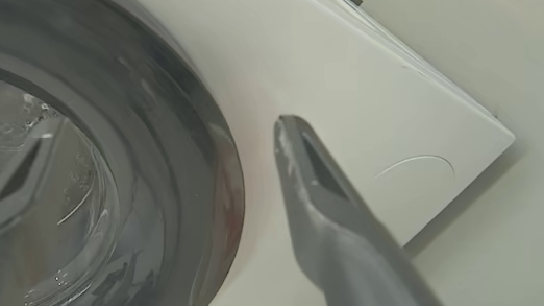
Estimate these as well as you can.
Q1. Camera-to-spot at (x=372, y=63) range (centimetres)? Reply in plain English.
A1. The spot at (x=372, y=63) sits 43.8 centimeters from the camera.

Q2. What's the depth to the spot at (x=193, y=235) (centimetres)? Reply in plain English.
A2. The depth at the spot at (x=193, y=235) is 43.4 centimeters.

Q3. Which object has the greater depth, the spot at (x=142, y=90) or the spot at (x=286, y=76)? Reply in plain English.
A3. Comparing the spot at (x=286, y=76) and the spot at (x=142, y=90), the more distant object is the spot at (x=286, y=76).

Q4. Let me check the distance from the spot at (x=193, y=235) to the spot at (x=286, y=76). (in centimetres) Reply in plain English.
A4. The straight-line distance between the spot at (x=193, y=235) and the spot at (x=286, y=76) is 15.3 centimeters.

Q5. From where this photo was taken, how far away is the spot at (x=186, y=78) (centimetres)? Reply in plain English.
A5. The spot at (x=186, y=78) has a depth from the camera of 36.2 centimeters.

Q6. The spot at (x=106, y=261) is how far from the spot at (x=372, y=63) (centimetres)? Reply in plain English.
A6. The real-world distance between the spot at (x=372, y=63) and the spot at (x=106, y=261) is approximately 29.1 centimeters.

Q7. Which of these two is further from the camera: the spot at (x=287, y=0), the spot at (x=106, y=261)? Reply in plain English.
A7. Measured from the camera, the farther of the spot at (x=287, y=0) and the spot at (x=106, y=261) is the spot at (x=106, y=261).

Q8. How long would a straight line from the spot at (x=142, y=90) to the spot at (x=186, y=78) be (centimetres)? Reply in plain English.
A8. Measured in 3D, the distance from the spot at (x=142, y=90) to the spot at (x=186, y=78) is 3.3 centimeters.

